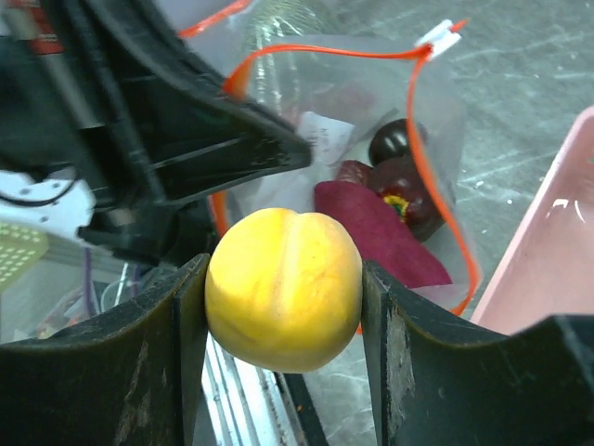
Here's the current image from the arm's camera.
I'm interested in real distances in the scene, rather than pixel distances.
How much distance lies between pixel (153, 243) and pixel (228, 332), point to point?
around 0.275 m
Quick one: depth of pixel (228, 332)?
around 0.114 m
Which lies at the greater depth: pixel (475, 373) or pixel (153, 243)?
pixel (153, 243)
Is pixel (40, 270) at a shallower depth than pixel (422, 274)? (yes/no)
no
Report the depth value at pixel (222, 19).
around 0.493 m
Tell me the distance from the viewpoint to pixel (354, 347).
around 0.361 m
